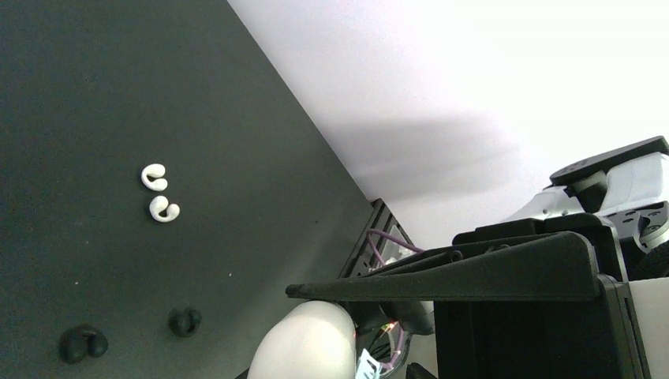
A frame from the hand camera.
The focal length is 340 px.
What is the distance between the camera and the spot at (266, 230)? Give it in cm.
approximately 44 cm
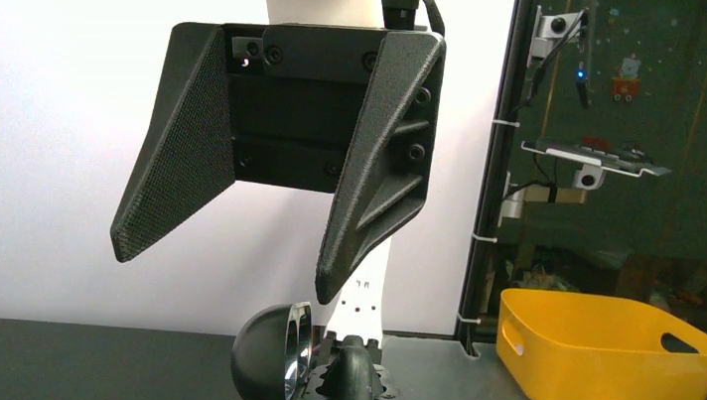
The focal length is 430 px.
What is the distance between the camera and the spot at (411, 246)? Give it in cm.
approximately 78 cm
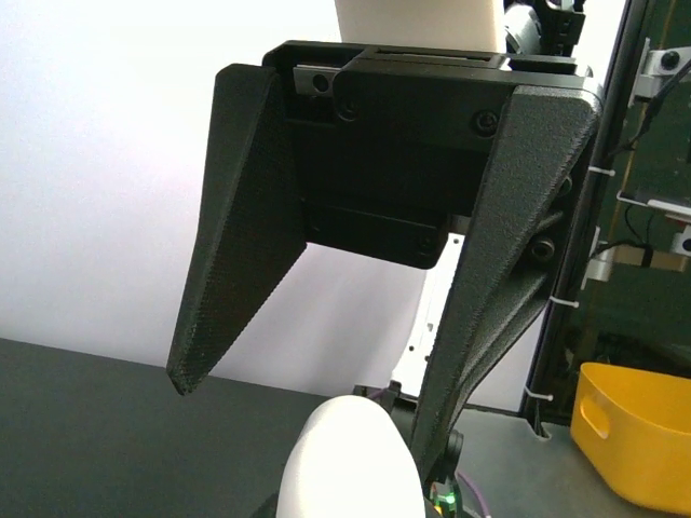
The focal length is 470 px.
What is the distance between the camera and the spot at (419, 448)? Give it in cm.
approximately 10 cm
